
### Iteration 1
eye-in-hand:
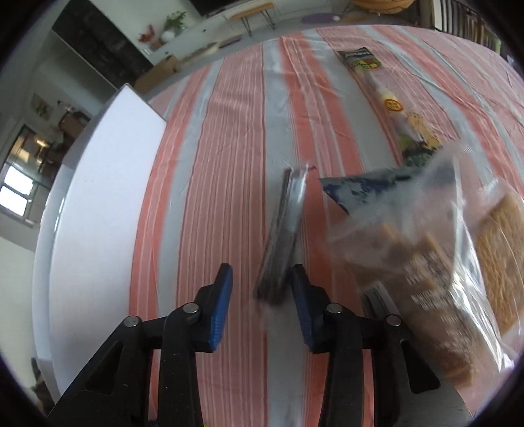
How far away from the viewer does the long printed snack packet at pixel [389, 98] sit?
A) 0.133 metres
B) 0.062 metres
A

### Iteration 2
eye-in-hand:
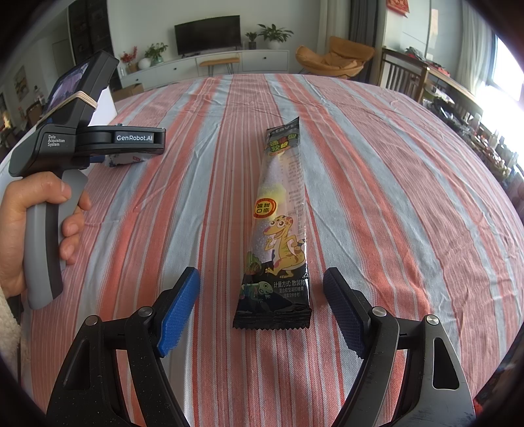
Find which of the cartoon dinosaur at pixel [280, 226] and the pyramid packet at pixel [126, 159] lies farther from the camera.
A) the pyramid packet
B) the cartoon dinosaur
A
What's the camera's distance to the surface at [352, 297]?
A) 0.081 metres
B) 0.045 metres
A
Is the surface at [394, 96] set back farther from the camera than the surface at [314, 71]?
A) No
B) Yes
A
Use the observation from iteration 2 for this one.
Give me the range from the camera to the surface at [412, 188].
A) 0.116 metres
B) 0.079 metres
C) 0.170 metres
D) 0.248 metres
C
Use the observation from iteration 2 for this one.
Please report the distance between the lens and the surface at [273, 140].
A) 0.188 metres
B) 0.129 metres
A
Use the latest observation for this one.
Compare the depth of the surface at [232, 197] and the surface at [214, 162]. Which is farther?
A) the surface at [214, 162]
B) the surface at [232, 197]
A
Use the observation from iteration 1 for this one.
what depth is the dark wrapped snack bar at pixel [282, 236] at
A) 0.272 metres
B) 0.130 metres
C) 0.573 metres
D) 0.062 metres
B
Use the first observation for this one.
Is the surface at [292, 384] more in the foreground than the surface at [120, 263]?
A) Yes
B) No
A
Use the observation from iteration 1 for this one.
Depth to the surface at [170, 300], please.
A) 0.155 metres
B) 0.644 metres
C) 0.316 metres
A
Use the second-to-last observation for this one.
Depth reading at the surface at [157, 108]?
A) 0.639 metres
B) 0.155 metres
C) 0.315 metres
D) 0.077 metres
C
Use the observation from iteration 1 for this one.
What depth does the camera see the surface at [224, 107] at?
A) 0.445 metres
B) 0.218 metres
B
